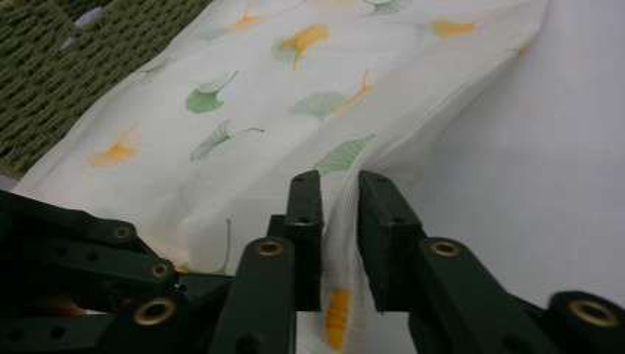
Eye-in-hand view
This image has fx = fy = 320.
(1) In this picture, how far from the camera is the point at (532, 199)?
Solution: approx. 0.165 metres
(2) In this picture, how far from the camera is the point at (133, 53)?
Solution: approx. 0.371 metres
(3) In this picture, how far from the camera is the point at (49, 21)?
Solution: approx. 0.301 metres
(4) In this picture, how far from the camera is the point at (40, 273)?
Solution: approx. 0.115 metres
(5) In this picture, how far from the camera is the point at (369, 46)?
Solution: approx. 0.283 metres
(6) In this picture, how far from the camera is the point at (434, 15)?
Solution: approx. 0.284 metres
